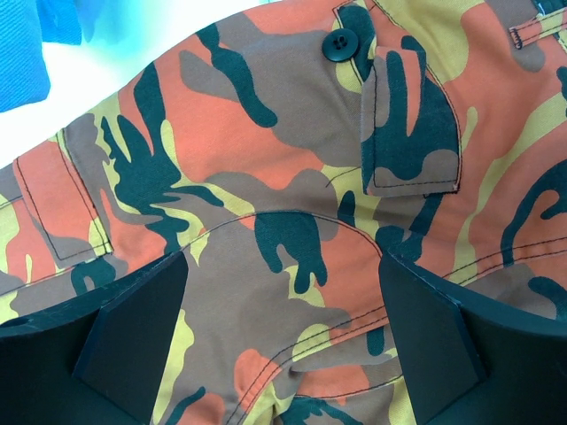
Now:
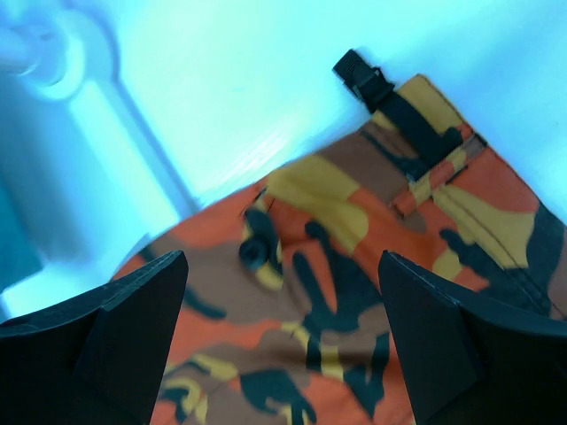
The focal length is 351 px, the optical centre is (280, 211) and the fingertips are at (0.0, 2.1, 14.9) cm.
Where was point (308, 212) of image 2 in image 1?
[407, 31]
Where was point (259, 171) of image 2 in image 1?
out of view
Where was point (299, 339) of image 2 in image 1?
[334, 190]
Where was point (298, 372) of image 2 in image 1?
[325, 220]
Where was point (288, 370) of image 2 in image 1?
[315, 217]
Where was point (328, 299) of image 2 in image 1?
[409, 115]
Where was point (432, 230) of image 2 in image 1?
[550, 67]
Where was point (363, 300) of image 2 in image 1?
[437, 139]
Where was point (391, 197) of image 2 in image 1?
[514, 21]
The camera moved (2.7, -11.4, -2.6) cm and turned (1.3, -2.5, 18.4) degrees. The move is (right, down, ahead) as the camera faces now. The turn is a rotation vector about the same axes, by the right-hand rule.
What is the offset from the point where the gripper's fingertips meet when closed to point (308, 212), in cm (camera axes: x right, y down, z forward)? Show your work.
Same point in image 1: (407, 31)
Lens distortion: small
With the camera's turn undone = (407, 31) rotated by (-1.3, 2.5, -18.4) degrees = (360, 5)
Shift in y = 5 - 212 = -207 px
Pixels from centre = 5 - 211 = -206 px
Depth = (focal length × move down - pixels from centre × move ahead) / shift = (351 × (-11.4) - (-206) × (-2.6)) / (-207) = (-4001.4 - 535.6) / (-207) = -4537 / (-207) = 21.9 cm
Right of the camera = (x - centre x) × depth / focal length = (308 - 280) × 21.9 / 351 = 1.7 cm
Down from the camera = (y - centre y) × depth / focal length = (212 - 211) × 21.9 / 351 = 0.1 cm
Offset = (right, down, depth) - fingertips = (1.7, 0.1, 21.9) - (0.0, 2.1, 14.9) = (1.7, -2.0, 7.0) cm
Between the fingers? no
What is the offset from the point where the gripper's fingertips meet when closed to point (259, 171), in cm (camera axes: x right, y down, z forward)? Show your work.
Same point in image 1: out of view, so can't triangulate
Depth ≈ 22.9 cm
Right of the camera = (x - centre x) × depth / focal length = (259 - 280) × 22.9 / 351 = -1.4 cm
Down from the camera = (y - centre y) × depth / focal length = (171 - 211) × 22.9 / 351 = -2.6 cm
Offset = (right, down, depth) - fingertips = (-1.4, -2.6, 22.9) - (0.0, 2.1, 14.9) = (-1.4, -4.7, 8.0) cm
Between the fingers? no
